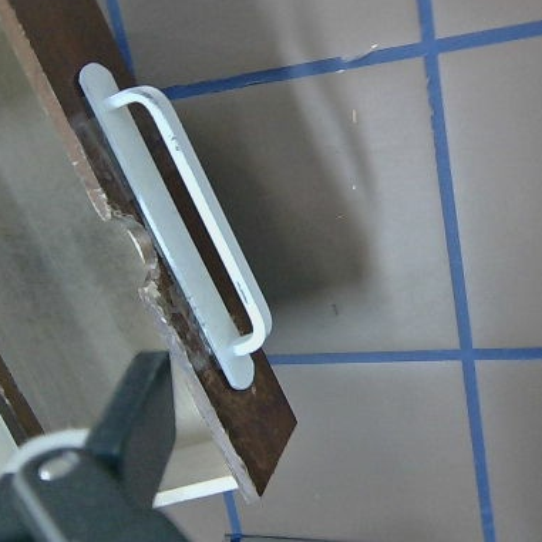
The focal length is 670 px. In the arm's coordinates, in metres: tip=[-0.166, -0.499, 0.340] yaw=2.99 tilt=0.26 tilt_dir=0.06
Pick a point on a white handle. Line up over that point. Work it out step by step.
White handle: at (232, 349)
Spot straight below the gripper: (467, 135)
Error right in the picture ≈ -0.118 m
Error up in the picture ≈ -0.102 m
Picture right, in the arm's axes = (cos(yaw), sin(yaw)) = (cos(2.99), sin(2.99)) = (-0.989, 0.151)
Picture up, in the arm's axes = (-sin(yaw), cos(yaw)) = (-0.151, -0.989)
Move = error right * picture right + error up * picture up = -0.118 * (-0.989, 0.151) + (-0.102) * (-0.151, -0.989) = (0.132, 0.083) m
Target = tip + move = (-0.166, -0.499) + (0.132, 0.083) = (-0.034, -0.416) m
Distance to move = sqrt(0.132^2 + 0.083^2) = 0.156 m
Already lined up (within 0.02 m)? 0.156 >= 0.02, so no
